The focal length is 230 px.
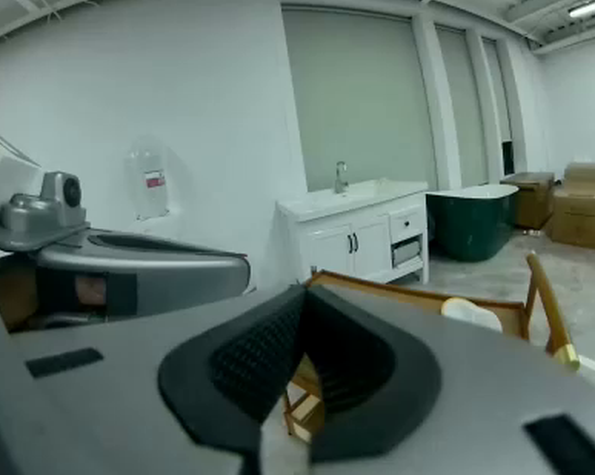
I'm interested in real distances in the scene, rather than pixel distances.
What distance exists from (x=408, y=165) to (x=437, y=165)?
0.437m

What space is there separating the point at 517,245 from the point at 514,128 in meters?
2.063

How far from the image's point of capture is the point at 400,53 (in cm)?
176.1

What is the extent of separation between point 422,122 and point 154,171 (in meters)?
2.492

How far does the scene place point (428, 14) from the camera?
5.097 feet

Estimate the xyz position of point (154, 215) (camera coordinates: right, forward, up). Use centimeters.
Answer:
(-94.2, 140.3, 10.2)

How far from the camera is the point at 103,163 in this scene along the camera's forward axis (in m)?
1.337

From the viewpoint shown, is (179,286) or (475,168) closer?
(179,286)

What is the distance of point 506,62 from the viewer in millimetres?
1976

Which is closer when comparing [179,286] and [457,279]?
[179,286]

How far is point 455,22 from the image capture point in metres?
1.641

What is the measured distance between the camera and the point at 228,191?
1629 millimetres

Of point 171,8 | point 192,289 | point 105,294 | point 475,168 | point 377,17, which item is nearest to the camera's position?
point 105,294

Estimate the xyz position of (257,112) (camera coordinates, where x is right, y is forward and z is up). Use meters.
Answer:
(-0.309, 1.526, 0.909)

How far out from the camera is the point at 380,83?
1794 millimetres

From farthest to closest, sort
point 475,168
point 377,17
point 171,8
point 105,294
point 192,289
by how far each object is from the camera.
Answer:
point 475,168 → point 377,17 → point 171,8 → point 192,289 → point 105,294

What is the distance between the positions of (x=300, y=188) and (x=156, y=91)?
1.324m

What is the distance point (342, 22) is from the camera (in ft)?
5.019

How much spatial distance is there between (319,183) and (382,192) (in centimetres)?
61.0

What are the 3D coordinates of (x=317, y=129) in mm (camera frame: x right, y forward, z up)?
(166, 1762, 886)

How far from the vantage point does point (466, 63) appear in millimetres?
1967

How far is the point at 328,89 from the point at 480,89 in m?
2.227

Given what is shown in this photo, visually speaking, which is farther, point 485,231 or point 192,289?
point 485,231
